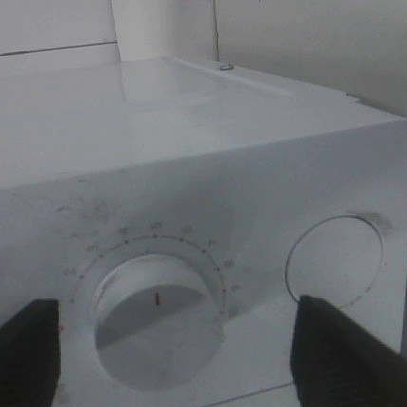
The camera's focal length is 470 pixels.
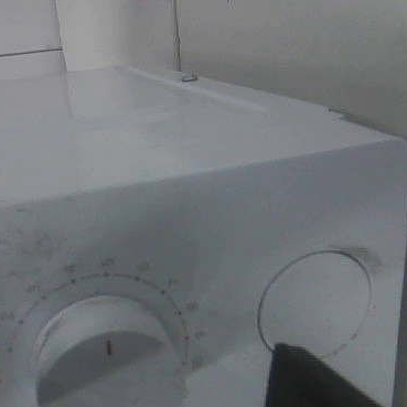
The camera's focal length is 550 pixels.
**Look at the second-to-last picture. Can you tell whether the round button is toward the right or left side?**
right

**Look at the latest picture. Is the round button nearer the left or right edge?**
right

